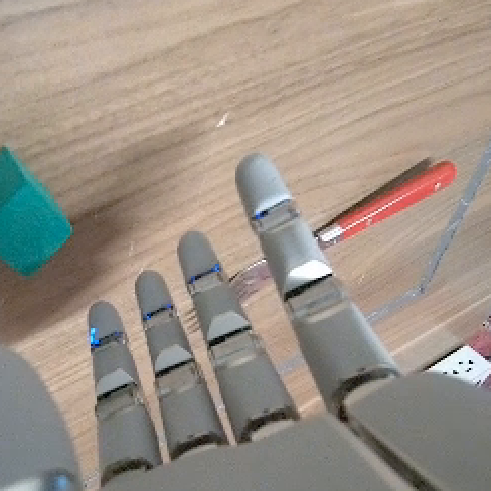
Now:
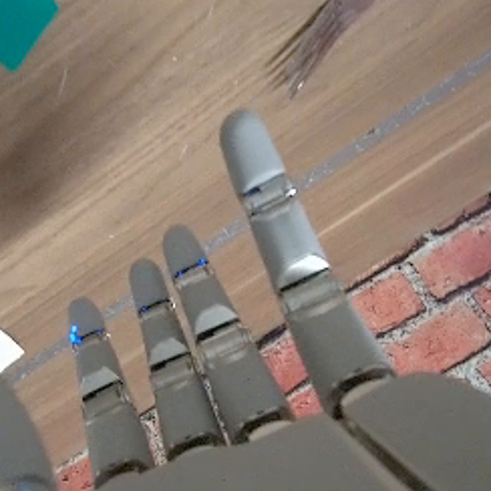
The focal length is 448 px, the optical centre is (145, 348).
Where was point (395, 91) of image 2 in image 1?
[288, 344]
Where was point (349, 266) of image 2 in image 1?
hidden
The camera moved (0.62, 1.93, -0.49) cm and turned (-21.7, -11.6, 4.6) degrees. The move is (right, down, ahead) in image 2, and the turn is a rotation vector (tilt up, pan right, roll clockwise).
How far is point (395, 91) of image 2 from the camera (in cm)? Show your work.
Match in image 1: (288, 344)
Lens distortion: small, but non-square pixels can throw off triangulation
Depth ≈ 31.2 cm
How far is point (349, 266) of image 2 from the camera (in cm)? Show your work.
Match in image 1: hidden, so can't triangulate
Depth ≈ 53.7 cm
